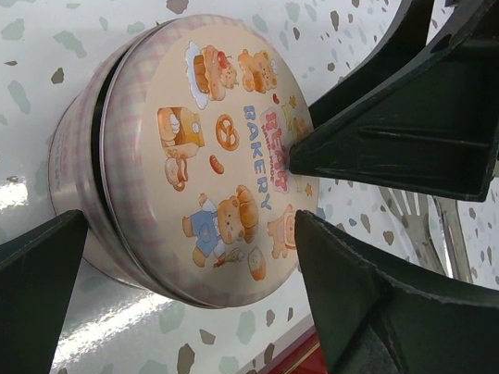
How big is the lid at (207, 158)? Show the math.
Physical span ~ 12.1 cm
Endpoints: (191, 17), (225, 306)
Span in pixels = sqrt((225 - 191)**2 + (306 - 17)**2) = 291 px
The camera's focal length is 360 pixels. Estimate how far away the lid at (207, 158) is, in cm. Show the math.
Depth = focal length * physical span / span in pixels = 360 * 12.1 / 291 = 15.0 cm
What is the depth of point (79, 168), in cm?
13.2
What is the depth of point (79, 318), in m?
0.18
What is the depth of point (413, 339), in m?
0.07
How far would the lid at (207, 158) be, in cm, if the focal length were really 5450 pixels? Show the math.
Depth = focal length * physical span / span in pixels = 5450 * 12.1 / 291 = 226.6 cm
